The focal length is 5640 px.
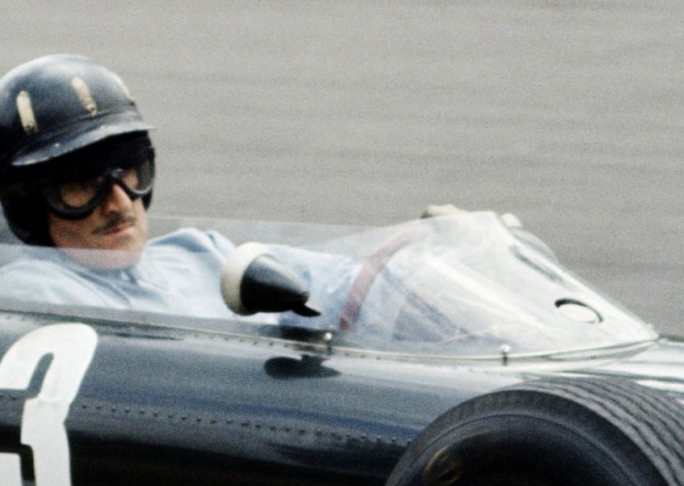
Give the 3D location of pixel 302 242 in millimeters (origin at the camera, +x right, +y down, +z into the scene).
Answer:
(-89, -2, 12644)

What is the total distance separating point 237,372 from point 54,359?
22.8 inches

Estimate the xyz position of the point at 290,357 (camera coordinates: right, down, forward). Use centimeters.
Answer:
(-11, 24, 1159)

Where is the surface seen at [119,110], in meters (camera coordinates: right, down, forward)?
(-0.53, -0.32, 13.41)

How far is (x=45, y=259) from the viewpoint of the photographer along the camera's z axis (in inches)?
506

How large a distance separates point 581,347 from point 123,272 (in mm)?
1413

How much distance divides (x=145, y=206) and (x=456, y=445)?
352cm

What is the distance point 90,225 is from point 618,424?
3.73 meters

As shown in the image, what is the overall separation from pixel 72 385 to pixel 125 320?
39 centimetres

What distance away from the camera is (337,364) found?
37.6 ft

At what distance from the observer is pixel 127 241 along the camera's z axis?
1318cm

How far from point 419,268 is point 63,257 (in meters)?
1.19

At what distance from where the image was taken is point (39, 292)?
41.5 feet

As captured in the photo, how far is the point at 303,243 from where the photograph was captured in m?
12.6

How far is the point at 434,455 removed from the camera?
10111 mm

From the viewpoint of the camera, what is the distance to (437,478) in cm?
1007

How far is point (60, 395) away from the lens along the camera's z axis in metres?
11.8

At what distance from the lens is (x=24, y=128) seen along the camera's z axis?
13266mm
